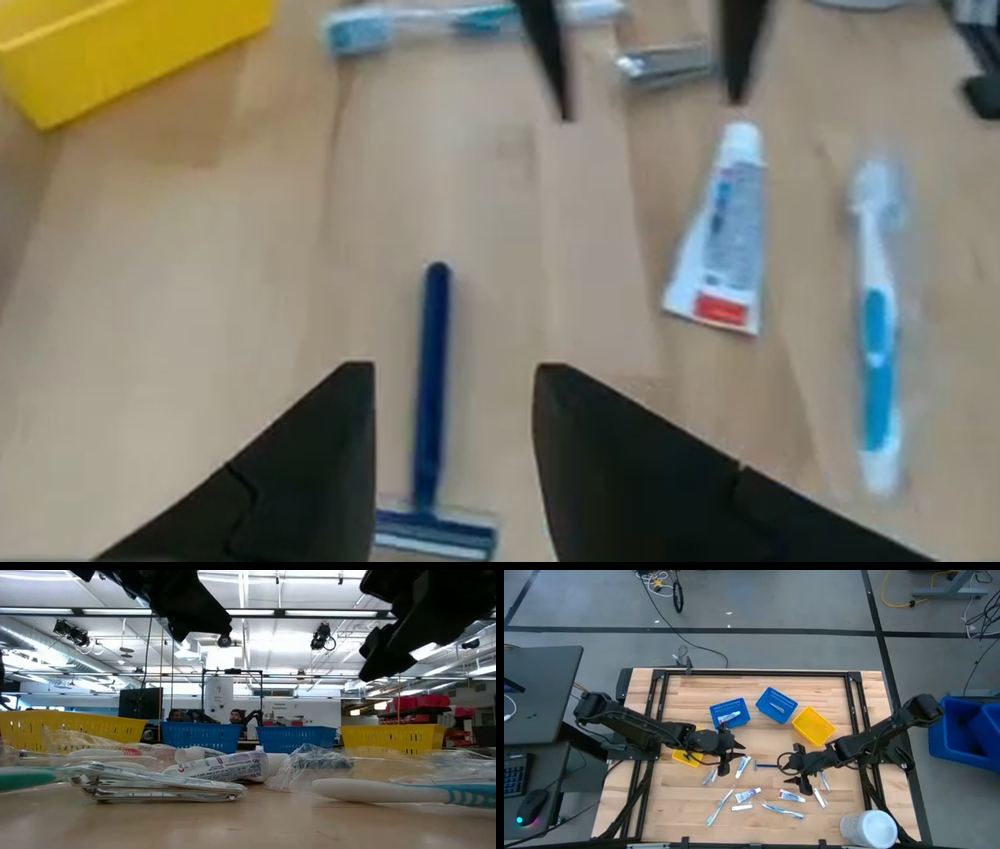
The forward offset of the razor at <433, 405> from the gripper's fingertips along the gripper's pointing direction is 0.158 m.
